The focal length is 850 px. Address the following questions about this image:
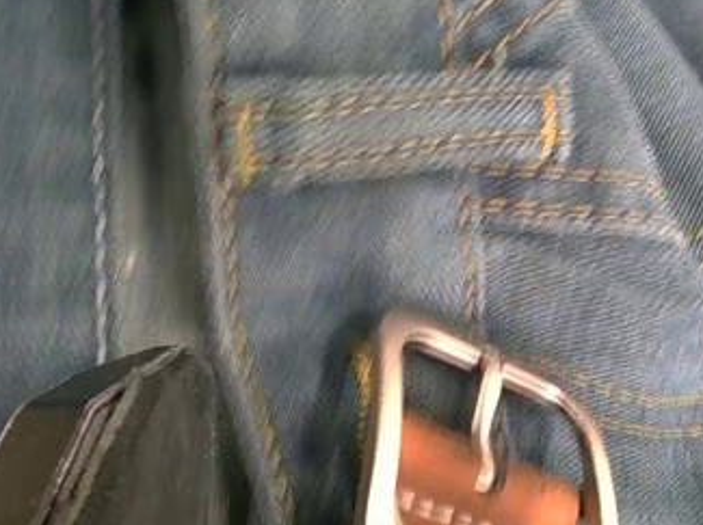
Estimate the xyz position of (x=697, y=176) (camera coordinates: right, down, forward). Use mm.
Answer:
(75, -19, 180)

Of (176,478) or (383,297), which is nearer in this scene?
(176,478)

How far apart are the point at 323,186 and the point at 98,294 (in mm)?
35

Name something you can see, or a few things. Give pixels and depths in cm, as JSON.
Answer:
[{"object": "silver buckle", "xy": [485, 485], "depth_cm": 10.8}]

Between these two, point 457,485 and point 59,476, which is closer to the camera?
point 59,476

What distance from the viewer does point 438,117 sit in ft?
0.450

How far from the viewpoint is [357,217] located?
12.6cm

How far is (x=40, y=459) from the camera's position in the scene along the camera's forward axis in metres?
0.069

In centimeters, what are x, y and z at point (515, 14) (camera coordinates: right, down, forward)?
(3.1, -4.7, 16.3)

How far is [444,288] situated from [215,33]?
0.050 m

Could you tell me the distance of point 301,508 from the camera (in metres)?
0.109

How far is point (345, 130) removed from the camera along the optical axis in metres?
0.129

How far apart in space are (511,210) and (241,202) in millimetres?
47

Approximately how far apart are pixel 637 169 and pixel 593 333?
0.117ft

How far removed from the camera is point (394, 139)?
132 millimetres

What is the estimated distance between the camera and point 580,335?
13.4 cm

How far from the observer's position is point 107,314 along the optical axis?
0.371 ft
